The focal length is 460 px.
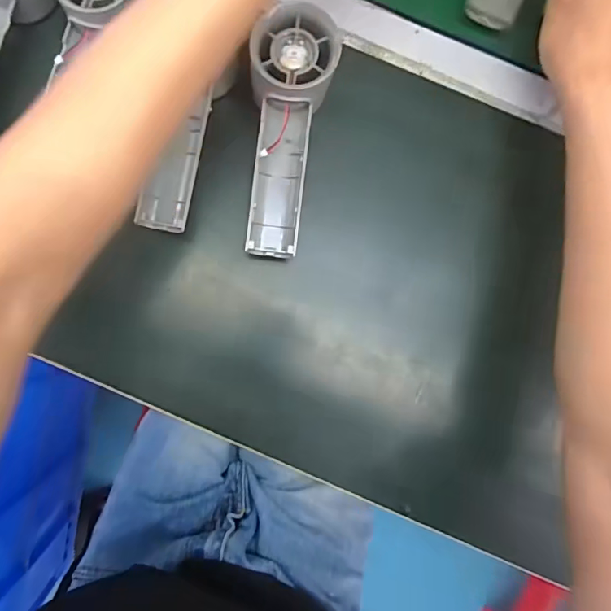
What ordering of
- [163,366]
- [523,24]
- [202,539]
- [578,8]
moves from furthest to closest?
[163,366] > [202,539] > [523,24] > [578,8]

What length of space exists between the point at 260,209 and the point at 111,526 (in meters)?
0.367

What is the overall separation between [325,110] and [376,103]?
5.3cm

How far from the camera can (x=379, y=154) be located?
50.4 cm

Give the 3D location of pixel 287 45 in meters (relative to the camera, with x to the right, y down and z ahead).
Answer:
(-0.013, -0.173, 0.298)

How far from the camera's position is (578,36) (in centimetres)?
30.3

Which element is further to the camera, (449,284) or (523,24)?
(449,284)

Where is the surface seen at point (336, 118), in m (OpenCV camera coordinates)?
(0.030, -0.201, 0.489)

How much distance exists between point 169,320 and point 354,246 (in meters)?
0.232

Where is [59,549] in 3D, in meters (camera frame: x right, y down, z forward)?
(-0.365, 0.359, 0.645)

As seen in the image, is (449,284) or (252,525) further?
(449,284)

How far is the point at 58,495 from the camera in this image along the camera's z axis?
0.629 meters

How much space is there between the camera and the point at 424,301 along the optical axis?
544 mm

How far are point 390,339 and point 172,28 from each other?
428 millimetres

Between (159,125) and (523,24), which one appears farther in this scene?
(523,24)

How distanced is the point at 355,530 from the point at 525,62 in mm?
439

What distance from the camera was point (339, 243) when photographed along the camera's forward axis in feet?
1.798

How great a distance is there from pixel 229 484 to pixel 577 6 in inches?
19.36

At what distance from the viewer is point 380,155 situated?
1.656 feet

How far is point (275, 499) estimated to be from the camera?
0.462 m

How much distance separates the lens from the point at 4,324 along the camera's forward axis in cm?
19.2

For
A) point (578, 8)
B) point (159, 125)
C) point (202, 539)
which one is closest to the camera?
point (159, 125)

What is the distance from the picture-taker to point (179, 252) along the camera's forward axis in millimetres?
488
